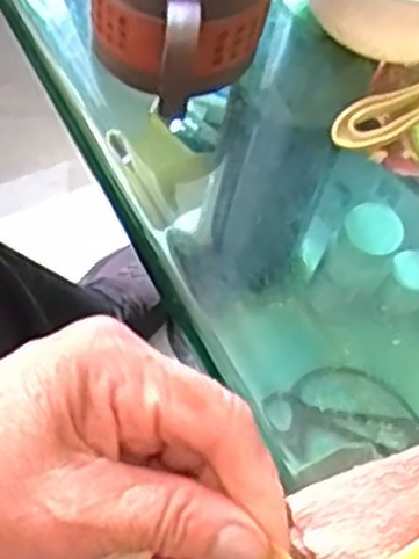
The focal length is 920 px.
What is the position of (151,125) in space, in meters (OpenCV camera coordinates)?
(-0.059, -0.155, 0.942)

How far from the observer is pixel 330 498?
1.305 feet

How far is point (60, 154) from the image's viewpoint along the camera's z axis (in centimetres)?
105.6

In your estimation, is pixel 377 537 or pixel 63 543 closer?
pixel 63 543

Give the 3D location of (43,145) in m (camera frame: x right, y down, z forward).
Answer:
(-0.191, -0.154, 1.056)

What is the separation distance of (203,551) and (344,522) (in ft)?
0.527

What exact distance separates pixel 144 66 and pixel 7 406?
290 mm

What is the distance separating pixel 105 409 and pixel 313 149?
53.4 cm

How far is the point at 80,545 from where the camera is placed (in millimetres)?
234

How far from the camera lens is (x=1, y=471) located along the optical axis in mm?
229

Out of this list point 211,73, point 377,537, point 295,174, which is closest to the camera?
point 377,537

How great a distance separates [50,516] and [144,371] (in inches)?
1.77

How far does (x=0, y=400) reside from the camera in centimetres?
23.8

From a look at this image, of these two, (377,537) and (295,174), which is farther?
(295,174)

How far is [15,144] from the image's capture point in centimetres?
105.9

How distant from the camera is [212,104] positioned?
0.925 m

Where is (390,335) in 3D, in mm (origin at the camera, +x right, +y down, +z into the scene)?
(151, 48, 793)

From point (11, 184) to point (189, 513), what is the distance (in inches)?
33.62

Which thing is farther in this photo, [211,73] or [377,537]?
[211,73]

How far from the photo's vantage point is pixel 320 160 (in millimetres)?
752

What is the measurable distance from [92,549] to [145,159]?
74.8 centimetres

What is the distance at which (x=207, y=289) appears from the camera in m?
0.824

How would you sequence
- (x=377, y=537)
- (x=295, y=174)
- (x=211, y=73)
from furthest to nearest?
(x=295, y=174)
(x=211, y=73)
(x=377, y=537)
